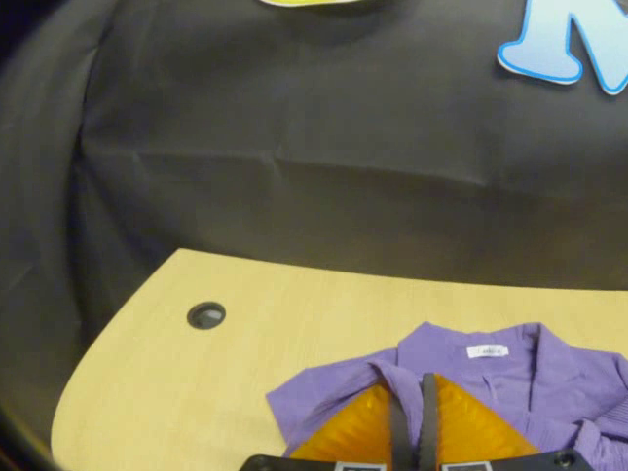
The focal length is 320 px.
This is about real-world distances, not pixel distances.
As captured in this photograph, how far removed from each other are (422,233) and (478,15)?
1.320 feet

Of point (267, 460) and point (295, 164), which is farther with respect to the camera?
point (295, 164)

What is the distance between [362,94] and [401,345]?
0.390 m

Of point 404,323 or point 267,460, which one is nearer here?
point 267,460

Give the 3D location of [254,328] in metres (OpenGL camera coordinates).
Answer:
(-0.088, -0.141, -0.409)

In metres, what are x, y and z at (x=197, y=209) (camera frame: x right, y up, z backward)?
(-0.237, 0.057, -0.593)

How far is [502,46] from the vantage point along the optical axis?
0.301 m

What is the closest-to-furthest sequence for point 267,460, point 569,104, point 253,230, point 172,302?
point 267,460, point 569,104, point 172,302, point 253,230

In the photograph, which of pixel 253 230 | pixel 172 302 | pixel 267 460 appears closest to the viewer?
pixel 267 460

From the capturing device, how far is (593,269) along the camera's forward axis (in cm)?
38.9

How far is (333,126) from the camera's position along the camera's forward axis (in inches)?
17.24

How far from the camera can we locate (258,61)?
1.417ft

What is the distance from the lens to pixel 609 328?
12.54 inches

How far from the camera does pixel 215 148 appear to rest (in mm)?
520

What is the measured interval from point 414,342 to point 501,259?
235 millimetres

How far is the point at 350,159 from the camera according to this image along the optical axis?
0.449m

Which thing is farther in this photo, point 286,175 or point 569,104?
point 286,175

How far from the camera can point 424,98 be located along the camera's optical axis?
14.91 inches

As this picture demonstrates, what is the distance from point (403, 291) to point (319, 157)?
0.895 feet

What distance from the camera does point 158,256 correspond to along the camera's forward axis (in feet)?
2.313

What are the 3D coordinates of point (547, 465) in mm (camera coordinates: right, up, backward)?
(58, -77, -46)

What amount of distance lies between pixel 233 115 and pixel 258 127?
5.9 cm

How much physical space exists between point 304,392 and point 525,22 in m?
0.616
